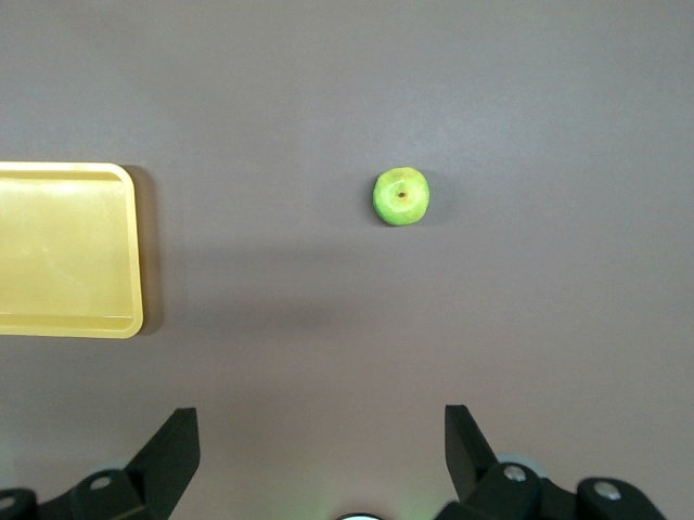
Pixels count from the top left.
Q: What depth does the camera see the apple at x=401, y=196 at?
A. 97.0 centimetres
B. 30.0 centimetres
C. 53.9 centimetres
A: C
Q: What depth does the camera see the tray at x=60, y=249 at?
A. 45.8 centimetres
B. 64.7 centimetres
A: B
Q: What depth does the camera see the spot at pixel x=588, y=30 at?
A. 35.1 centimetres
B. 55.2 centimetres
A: B
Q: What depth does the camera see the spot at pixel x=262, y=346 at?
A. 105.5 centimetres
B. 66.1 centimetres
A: B
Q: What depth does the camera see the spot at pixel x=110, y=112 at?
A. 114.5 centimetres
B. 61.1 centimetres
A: B
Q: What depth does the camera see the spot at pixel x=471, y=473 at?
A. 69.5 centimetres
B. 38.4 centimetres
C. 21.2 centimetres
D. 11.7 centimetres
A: D
